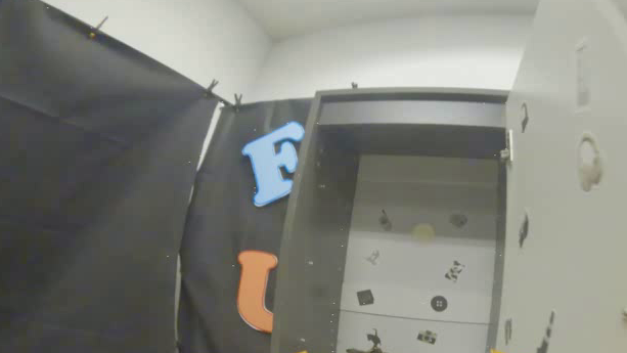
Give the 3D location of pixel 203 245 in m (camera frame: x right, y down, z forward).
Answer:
(-0.437, 0.279, 1.197)

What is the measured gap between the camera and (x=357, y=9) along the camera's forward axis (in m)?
2.322

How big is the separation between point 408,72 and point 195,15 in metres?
1.577

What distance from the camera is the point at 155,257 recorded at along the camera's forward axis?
3.626 feet

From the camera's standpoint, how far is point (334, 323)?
67.9 centimetres

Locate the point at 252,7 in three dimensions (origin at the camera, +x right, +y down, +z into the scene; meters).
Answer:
(-0.612, -1.618, 2.358)

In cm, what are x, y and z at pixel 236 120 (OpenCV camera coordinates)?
(-37.1, -30.9, 151.5)

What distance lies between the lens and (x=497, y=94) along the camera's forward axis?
0.489 m

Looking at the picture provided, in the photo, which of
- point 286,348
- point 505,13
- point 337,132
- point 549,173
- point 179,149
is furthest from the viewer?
point 505,13

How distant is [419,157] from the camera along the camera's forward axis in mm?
811

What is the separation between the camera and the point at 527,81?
13.50 inches

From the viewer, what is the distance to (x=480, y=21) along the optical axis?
2022mm

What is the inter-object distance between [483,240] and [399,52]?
75.62 inches

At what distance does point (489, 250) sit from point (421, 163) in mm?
301

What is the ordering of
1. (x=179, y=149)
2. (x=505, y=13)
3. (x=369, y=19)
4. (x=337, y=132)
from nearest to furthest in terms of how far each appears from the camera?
(x=337, y=132) < (x=179, y=149) < (x=505, y=13) < (x=369, y=19)

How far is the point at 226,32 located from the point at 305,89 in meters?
0.853

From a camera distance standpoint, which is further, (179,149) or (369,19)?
(369,19)

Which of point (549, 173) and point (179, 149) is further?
point (179, 149)

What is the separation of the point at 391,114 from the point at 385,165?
28.6 cm

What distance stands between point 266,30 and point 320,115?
8.199ft

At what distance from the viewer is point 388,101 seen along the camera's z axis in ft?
1.929

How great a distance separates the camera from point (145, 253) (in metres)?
1.073
